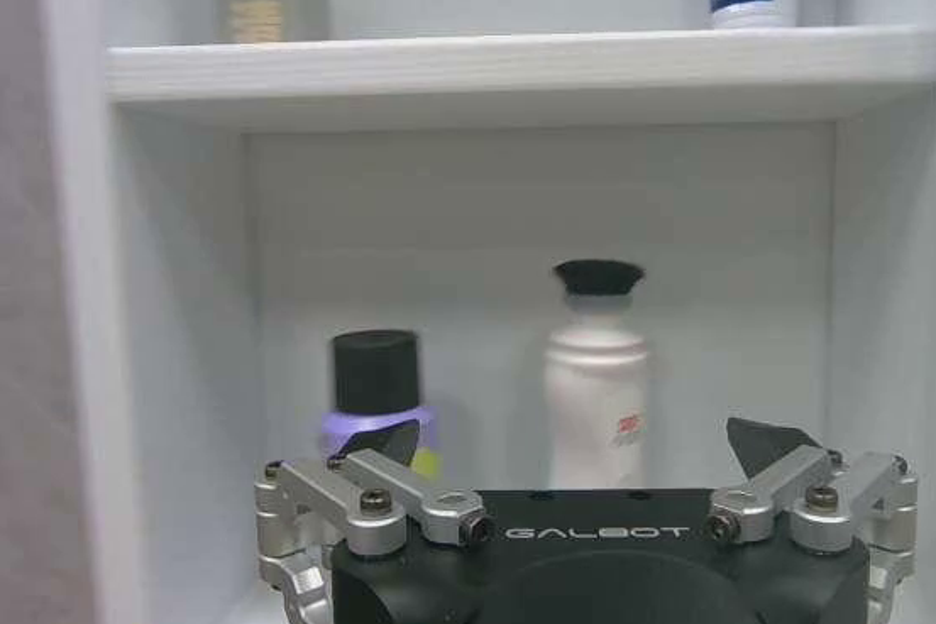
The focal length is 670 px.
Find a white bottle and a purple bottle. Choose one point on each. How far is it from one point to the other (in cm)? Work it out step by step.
White bottle: pixel (596, 359), depth ~ 23.6 cm
Purple bottle: pixel (381, 355), depth ~ 22.9 cm
Offset across the image ~ 7.4 cm
Depth offset = 23.6 - 22.9 = 0.7 cm
Straight-line distance = sqrt(offset across the image**2 + depth offset**2) = sqrt(7.4**2 + 0.7**2) = 7.4 cm
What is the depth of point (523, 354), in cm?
28.7
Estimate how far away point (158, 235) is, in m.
0.220
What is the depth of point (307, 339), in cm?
29.2
